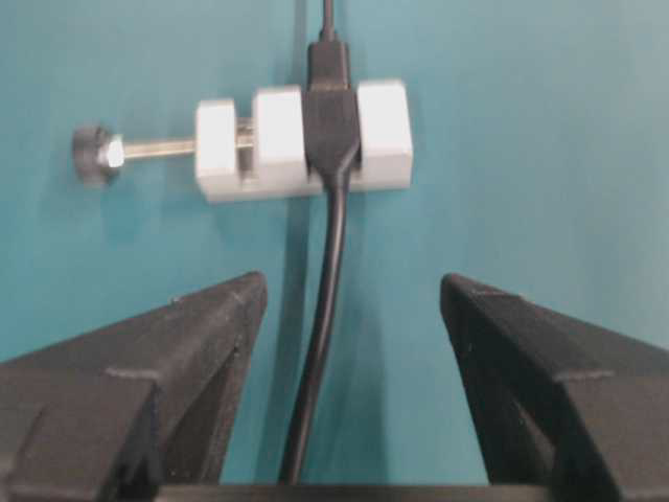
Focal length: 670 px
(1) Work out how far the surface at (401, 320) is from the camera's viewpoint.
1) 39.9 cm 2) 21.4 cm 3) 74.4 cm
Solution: 2)
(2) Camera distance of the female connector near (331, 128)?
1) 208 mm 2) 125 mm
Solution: 1)
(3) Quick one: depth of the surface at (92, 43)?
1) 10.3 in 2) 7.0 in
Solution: 1)
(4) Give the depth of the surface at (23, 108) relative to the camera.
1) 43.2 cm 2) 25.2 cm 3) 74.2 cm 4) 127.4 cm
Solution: 2)
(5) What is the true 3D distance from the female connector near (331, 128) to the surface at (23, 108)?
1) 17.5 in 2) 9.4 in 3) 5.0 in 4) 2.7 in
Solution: 3)
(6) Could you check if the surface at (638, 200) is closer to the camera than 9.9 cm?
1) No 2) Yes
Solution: 1)
